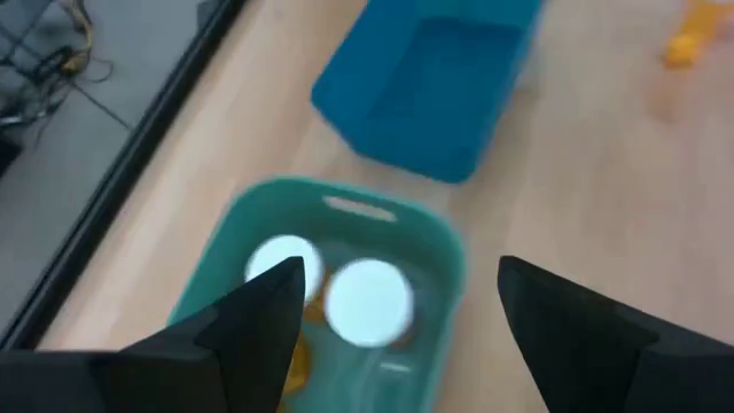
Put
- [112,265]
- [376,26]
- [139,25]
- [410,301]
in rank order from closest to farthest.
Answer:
1. [410,301]
2. [376,26]
3. [112,265]
4. [139,25]

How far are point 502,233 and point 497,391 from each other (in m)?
0.100

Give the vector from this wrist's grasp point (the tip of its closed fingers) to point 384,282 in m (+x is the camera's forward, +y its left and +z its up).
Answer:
(0.082, 0.002, -0.019)

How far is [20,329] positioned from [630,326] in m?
0.419

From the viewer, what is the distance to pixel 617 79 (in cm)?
28.1

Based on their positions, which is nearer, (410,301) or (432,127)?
(410,301)

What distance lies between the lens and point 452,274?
8.04 inches

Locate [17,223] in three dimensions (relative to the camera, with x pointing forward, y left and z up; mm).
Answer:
(1673, 1604, -60)

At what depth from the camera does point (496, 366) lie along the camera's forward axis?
224 mm

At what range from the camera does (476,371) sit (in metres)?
0.226

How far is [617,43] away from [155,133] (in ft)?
1.404

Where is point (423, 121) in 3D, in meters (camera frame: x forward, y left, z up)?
(0.309, -0.045, 0.074)

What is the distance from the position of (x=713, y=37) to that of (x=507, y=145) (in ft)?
0.564

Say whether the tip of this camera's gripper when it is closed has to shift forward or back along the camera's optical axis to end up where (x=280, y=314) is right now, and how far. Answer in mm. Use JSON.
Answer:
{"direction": "back", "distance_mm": 24}

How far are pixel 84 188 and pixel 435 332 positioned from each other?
195.6 centimetres

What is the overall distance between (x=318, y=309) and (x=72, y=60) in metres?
2.615

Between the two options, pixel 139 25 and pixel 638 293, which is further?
pixel 139 25

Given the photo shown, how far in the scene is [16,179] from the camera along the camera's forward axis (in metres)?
1.805

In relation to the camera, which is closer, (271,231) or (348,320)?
(348,320)

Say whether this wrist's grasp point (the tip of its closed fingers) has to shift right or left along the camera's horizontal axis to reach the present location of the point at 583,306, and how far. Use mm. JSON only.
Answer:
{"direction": "right", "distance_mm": 32}

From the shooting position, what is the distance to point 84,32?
2154 millimetres

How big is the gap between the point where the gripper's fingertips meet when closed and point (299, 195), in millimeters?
135

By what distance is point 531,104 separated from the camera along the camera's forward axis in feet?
0.955

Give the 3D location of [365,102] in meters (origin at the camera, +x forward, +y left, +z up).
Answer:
(0.319, 0.004, 0.092)

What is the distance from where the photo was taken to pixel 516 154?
0.277 m

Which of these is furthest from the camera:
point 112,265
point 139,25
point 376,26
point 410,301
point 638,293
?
point 139,25

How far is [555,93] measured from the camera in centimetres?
29.0
